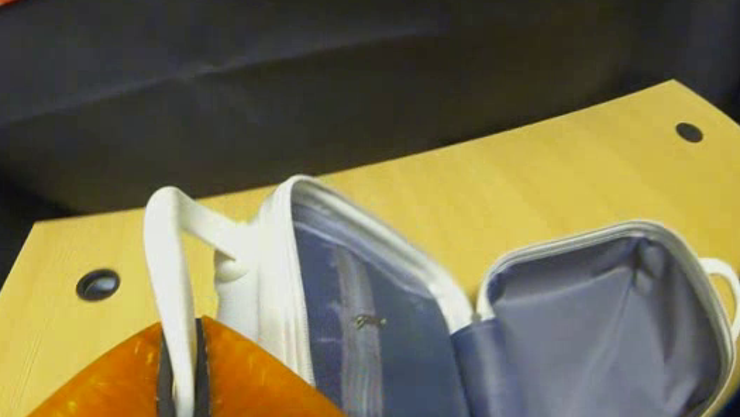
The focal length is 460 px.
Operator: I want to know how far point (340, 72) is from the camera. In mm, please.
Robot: 433
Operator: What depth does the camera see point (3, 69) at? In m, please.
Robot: 0.305
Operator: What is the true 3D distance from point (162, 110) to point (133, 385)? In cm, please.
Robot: 37.2
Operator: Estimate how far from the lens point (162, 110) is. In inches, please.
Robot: 15.5
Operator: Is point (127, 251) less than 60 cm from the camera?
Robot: Yes
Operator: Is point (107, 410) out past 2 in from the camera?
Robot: Yes
